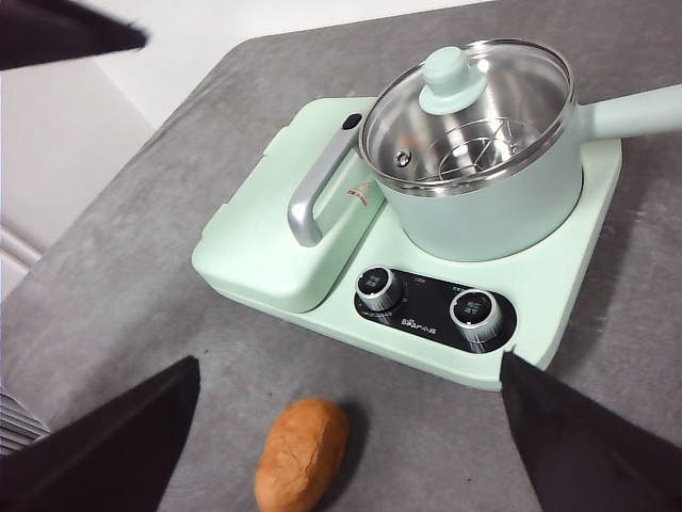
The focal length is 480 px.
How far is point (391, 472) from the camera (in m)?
0.365
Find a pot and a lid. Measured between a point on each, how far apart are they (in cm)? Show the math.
Pot: pixel (470, 139), depth ≈ 35.7 cm
Lid: pixel (472, 114), depth ≈ 34.9 cm
Difference in the image plane ≈ 1.6 cm
Depth difference = 35.7 − 34.9 = 0.8 cm
Straight-line distance = √(difference in the image plane² + depth difference²) = √(1.6² + 0.8²) = 1.8 cm
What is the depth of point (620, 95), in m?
0.492
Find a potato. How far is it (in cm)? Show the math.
Pixel: (306, 440)
Edges: (264, 446), (337, 469)
Span in the image = √((337 − 264)² + (469 − 446)²) = 77 px
Actual span ≈ 5.9 cm
Depth = focal length × actual span / span in the image = 480 × 5.9 / 77 = 36.8 cm
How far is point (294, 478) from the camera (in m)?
0.348
